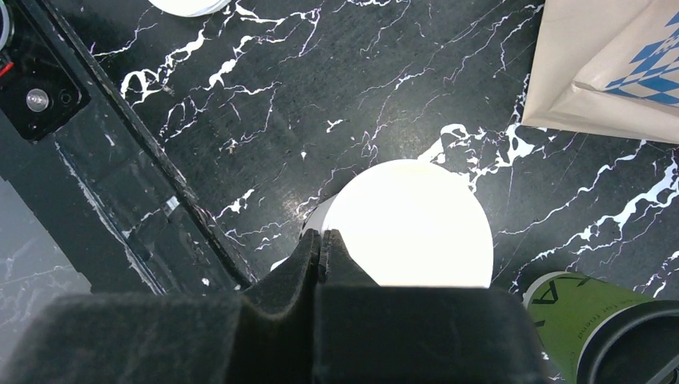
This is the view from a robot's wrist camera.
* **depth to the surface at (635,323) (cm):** 17.4
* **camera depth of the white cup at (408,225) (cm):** 20.0
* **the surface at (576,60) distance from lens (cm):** 23.3
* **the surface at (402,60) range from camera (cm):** 27.9
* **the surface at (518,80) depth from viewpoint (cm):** 27.4
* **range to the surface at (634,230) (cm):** 27.6
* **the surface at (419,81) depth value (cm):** 27.9
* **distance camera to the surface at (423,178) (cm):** 16.6
